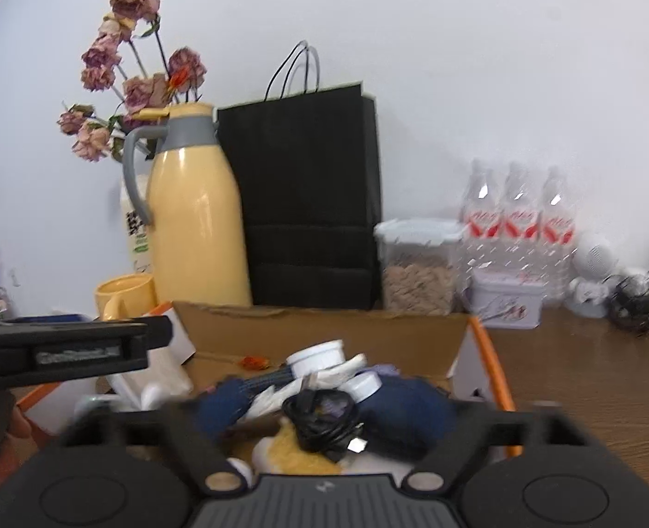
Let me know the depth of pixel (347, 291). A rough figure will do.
About 0.50 m.
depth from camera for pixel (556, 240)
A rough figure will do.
About 0.44 m.
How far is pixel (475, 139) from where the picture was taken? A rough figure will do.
About 0.50 m.
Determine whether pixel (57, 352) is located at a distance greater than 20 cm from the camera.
No.
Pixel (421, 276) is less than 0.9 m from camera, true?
Yes.
